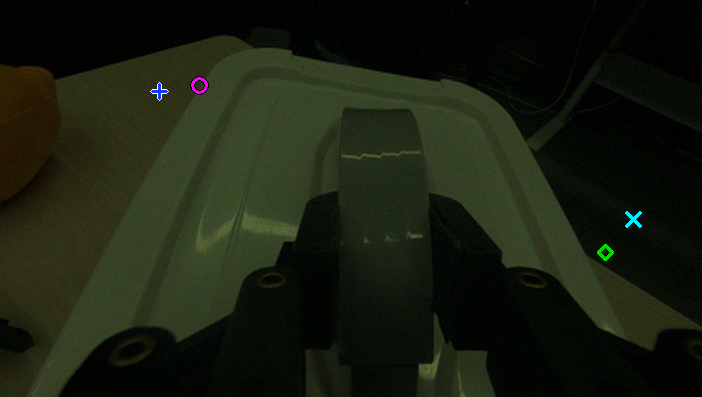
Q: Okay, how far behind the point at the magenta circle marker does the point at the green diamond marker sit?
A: 80.2 centimetres
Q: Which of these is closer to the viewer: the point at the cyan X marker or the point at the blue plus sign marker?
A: the point at the blue plus sign marker
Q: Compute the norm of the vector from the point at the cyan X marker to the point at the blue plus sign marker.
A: 169.3 centimetres
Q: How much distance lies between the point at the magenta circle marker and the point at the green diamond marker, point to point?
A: 141.2 centimetres
